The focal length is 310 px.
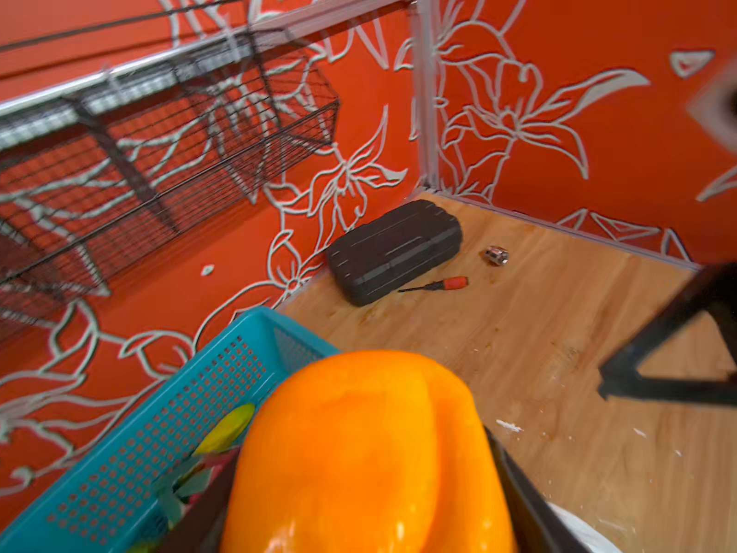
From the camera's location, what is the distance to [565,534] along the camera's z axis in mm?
65

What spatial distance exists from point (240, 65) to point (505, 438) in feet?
1.883

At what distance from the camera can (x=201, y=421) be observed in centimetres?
43.3

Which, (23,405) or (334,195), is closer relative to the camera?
(23,405)

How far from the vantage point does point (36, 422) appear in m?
0.417

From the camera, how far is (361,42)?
559 mm

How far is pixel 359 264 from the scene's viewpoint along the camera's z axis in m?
0.543

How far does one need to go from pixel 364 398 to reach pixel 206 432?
46.4 centimetres

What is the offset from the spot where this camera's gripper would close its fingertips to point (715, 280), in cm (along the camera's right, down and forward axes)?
(16.5, -4.6, 5.0)

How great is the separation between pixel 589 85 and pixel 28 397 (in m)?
0.929

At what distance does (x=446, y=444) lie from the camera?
70 millimetres

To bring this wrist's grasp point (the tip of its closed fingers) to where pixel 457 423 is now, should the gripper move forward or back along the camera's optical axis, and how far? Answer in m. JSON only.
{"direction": "back", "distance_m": 0.022}

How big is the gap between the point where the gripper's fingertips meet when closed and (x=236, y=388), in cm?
42.7

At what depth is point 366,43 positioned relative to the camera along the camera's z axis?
1.866 feet

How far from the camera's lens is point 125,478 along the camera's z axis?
0.378 meters

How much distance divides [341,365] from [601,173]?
27.02 inches

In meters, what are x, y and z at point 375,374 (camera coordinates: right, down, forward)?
(0.002, 0.025, 0.084)

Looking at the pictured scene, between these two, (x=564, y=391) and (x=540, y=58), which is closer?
(x=564, y=391)

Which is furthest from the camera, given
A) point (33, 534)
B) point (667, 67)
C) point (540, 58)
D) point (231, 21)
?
point (540, 58)

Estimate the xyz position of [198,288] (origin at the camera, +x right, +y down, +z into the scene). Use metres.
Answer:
(-0.279, 0.017, 0.509)

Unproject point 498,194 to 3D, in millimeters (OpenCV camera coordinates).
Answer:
(314, -186, 742)

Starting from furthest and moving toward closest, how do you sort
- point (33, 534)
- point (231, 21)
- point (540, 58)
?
point (540, 58)
point (231, 21)
point (33, 534)

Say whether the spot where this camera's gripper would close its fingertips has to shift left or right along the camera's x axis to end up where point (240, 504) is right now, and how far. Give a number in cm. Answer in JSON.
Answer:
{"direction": "left", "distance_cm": 2.5}

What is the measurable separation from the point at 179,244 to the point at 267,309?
0.541ft

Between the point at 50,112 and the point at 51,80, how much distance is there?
34 mm

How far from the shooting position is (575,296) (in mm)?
496

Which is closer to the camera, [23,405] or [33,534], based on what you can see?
[33,534]
